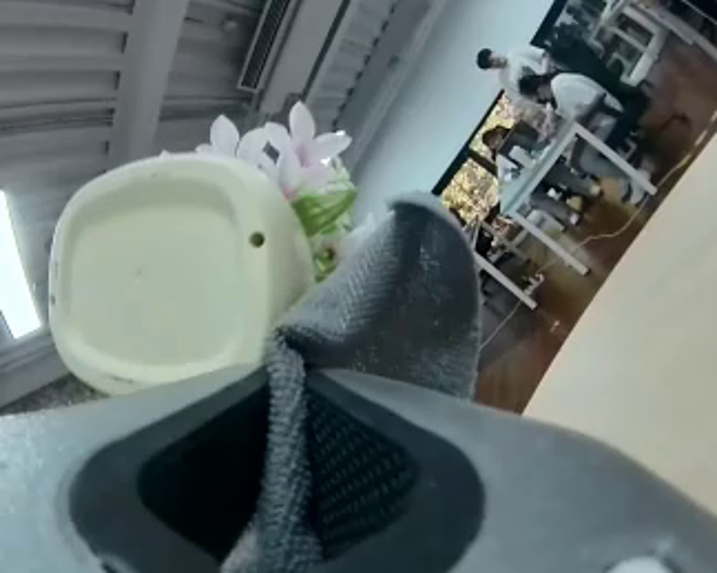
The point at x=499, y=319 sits 3.29 m from the camera.
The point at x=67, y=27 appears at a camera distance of 0.92 m.
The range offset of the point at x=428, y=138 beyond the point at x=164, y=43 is 2.96 m.
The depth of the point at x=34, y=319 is 1.50 m.
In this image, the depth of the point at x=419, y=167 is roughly 4.45 m.
